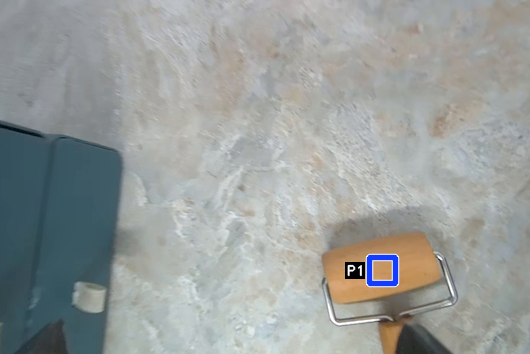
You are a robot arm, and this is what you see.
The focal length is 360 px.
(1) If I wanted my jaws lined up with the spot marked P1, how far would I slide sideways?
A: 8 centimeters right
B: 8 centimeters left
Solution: A
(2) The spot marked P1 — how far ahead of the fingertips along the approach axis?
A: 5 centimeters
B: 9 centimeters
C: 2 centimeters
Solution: B
